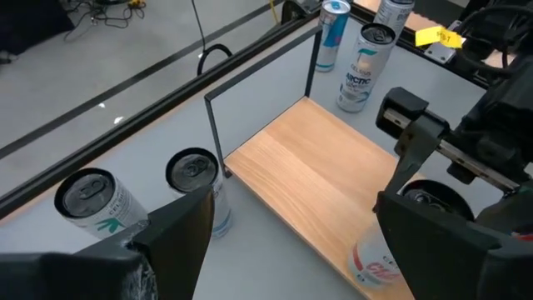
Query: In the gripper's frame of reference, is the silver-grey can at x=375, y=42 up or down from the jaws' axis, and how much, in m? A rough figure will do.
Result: up 0.07 metres
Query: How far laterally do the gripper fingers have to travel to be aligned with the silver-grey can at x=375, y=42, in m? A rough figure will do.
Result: right 0.15 metres
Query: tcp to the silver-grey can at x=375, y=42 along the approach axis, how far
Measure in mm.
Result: 340 millimetres
